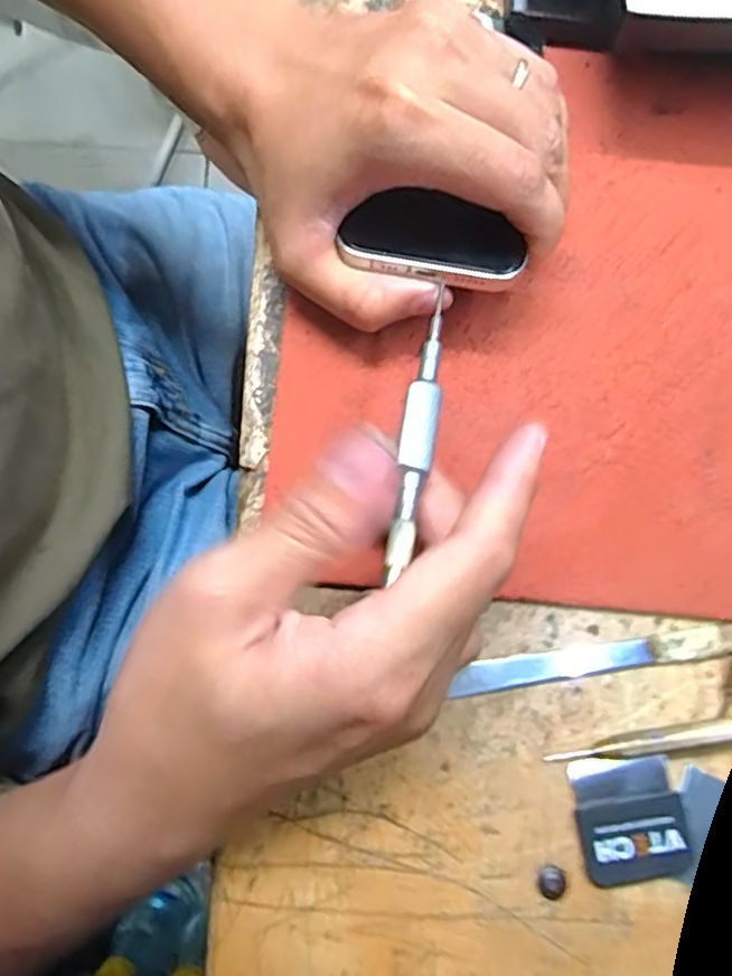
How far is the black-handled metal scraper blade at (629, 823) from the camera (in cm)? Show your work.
Edges: (622, 759), (643, 882)
Actual span ≈ 4.4 cm
Span in the image = √((643 - 622)² + (882 - 759)²) = 125 px
Focal length ≈ 680 px
Distance from the camera = focal length · actual span / span in the image = 680 · 4.4 / 125 = 23.9 cm
